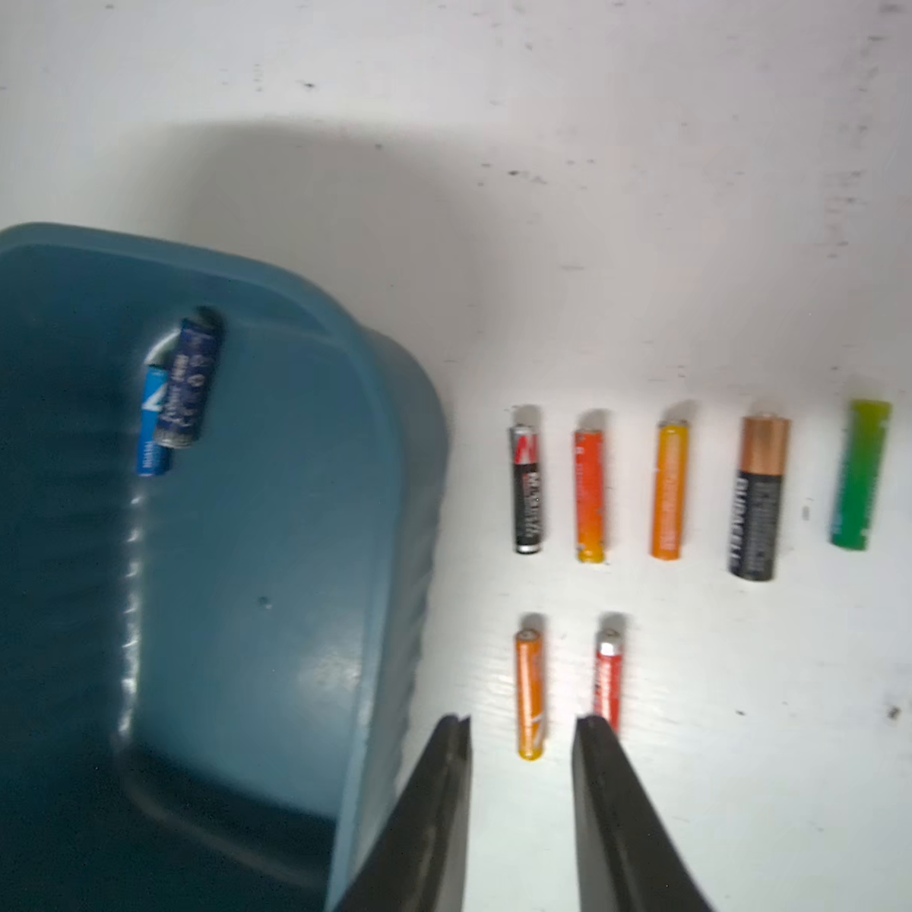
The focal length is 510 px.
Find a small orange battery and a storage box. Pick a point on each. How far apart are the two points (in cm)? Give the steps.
Small orange battery: at (530, 687), depth ≈ 18.4 cm
Storage box: at (94, 631), depth ≈ 22.2 cm
Offset across the image ≈ 18.8 cm
Depth offset = 22.2 − 18.4 = 3.8 cm
Distance = √(offset across the image² + depth offset²) = √(18.8² + 3.8²) = 19.2 cm
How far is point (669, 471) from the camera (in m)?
0.166
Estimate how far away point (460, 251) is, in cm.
18.2
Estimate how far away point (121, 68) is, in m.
0.205
